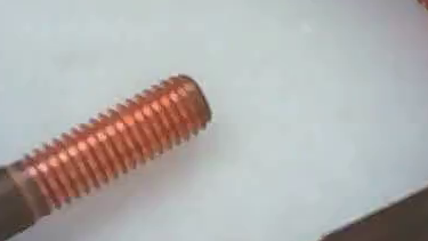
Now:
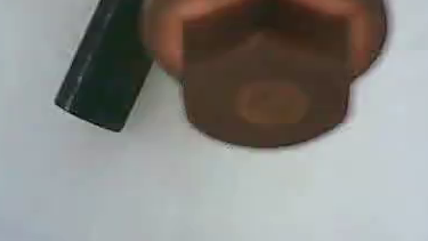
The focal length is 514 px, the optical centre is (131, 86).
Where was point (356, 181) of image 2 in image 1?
out of view
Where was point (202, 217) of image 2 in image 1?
out of view
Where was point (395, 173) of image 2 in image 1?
out of view
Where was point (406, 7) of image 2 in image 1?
out of view
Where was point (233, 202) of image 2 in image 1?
out of view
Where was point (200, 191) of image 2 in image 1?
out of view
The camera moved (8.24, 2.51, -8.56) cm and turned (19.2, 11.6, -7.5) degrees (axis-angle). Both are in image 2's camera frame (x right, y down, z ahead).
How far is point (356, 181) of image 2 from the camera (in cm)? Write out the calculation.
Same point in image 1: out of view, so can't triangulate
Depth by eye ≈ 30.2 cm
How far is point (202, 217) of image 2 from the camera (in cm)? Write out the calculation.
Same point in image 1: out of view, so can't triangulate
Depth by eye ≈ 29.1 cm
